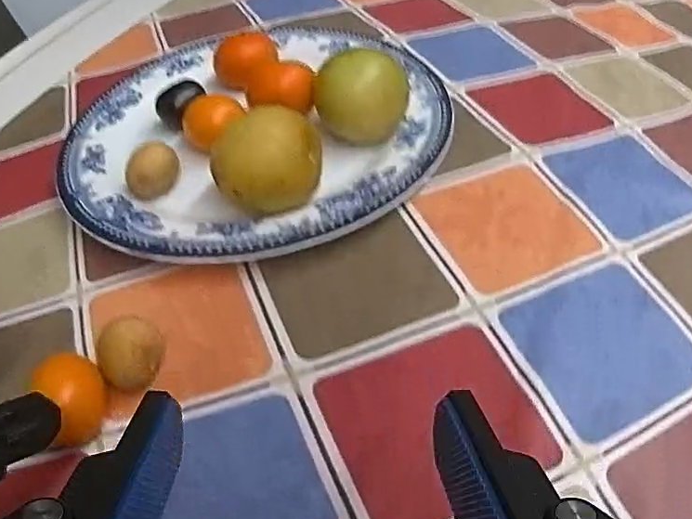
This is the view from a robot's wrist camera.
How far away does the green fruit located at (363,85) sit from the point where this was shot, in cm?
26.8 cm.
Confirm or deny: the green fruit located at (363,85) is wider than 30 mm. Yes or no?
Yes.
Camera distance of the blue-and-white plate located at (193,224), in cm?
25.6 cm.
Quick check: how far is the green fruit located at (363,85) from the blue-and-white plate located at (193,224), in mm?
104 mm.
